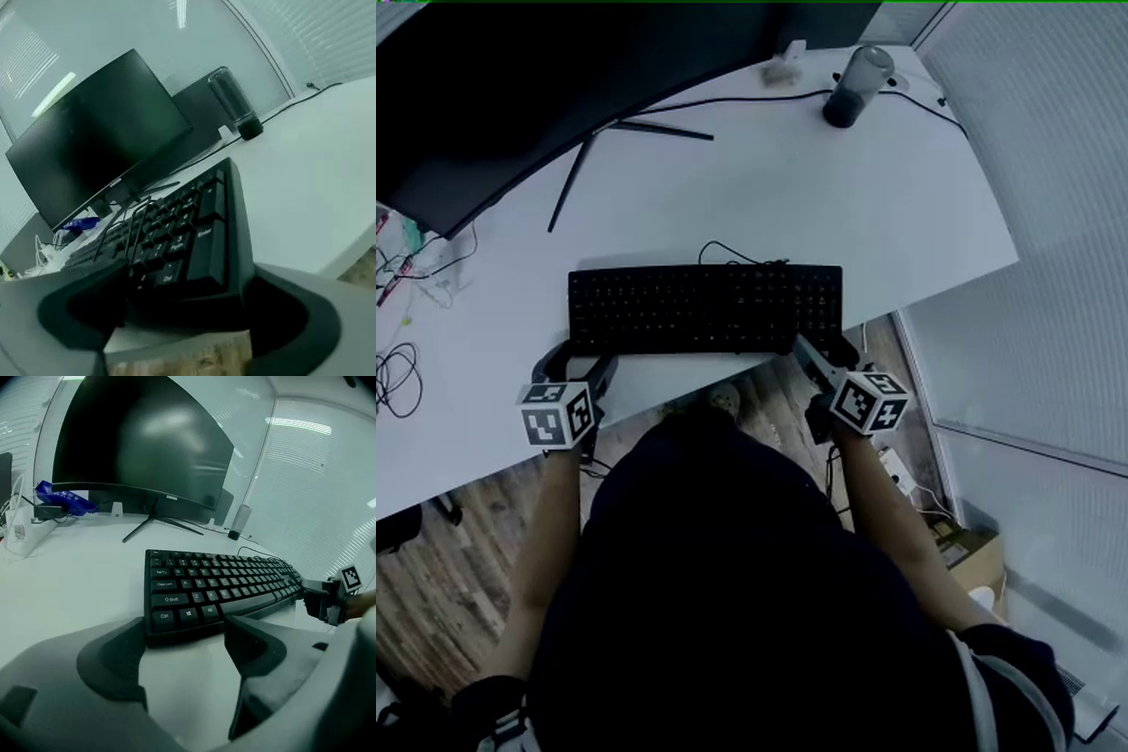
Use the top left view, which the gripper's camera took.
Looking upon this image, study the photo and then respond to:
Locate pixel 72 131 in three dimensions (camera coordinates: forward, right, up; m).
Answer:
(0.442, -0.374, 0.182)

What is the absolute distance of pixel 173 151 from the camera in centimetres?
60.9

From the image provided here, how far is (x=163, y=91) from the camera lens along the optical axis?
0.48 meters

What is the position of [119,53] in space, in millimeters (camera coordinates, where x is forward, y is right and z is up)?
(527, -284, 564)

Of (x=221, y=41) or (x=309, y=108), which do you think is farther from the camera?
(x=221, y=41)

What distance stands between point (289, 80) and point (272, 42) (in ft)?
0.57

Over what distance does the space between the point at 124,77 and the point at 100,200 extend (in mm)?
487

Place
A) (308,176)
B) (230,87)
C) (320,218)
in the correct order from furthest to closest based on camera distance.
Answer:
(230,87)
(308,176)
(320,218)

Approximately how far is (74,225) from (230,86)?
0.74 meters

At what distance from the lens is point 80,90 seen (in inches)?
16.76

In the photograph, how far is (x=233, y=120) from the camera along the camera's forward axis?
0.43 metres

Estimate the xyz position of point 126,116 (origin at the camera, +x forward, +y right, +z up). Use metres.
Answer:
(0.469, -0.197, 0.228)

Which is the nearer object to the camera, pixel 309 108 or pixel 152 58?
pixel 309 108

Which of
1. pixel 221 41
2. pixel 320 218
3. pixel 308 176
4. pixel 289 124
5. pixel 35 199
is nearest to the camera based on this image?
pixel 320 218

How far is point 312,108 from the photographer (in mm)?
321

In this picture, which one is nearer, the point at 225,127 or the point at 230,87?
the point at 230,87

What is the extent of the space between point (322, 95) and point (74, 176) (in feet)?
2.62

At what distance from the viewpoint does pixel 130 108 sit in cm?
46.8

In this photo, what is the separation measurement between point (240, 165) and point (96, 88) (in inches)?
19.89

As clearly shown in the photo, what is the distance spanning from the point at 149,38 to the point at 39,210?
31.56 inches

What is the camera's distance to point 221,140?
0.61 m

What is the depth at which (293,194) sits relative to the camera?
15.6cm

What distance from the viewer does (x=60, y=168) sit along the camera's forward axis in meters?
0.45
